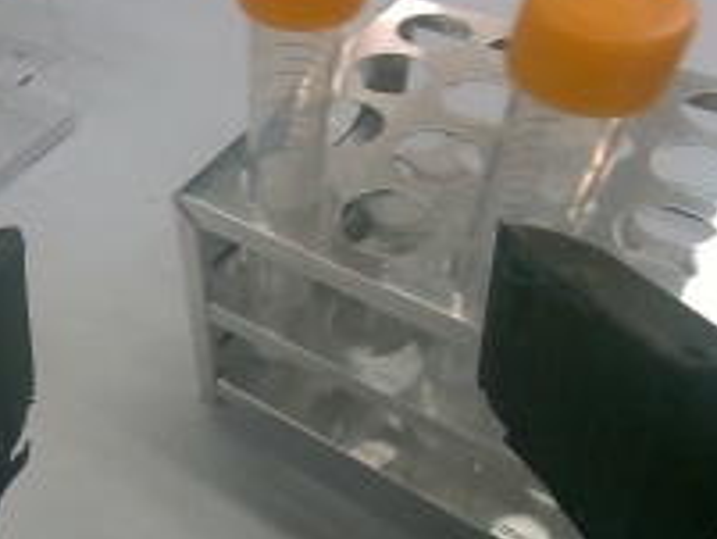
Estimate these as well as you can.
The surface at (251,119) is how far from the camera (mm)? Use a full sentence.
The camera is separated from the surface at (251,119) by 145 millimetres.
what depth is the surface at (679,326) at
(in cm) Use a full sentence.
In this image, the depth of the surface at (679,326) is roughly 8 centimetres.
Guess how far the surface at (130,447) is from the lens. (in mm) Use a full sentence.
The depth of the surface at (130,447) is 196 millimetres.
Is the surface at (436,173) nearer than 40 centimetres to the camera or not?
yes
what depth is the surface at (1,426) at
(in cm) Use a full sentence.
The estimated depth of the surface at (1,426) from the camera is 8 centimetres.
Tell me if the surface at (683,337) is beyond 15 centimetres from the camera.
no
